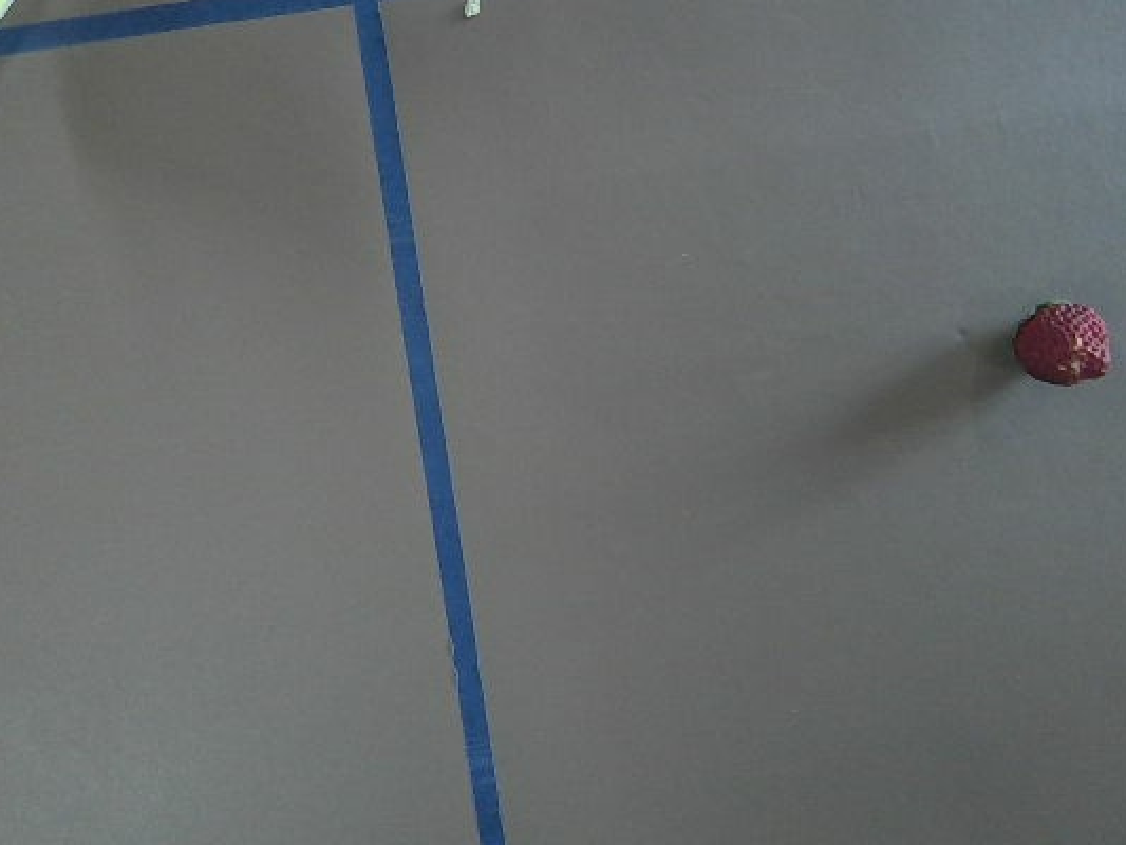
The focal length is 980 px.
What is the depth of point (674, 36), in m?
0.36
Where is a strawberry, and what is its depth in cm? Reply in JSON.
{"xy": [1063, 347], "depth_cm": 34.6}
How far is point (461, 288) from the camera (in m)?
0.37
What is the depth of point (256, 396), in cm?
37.4
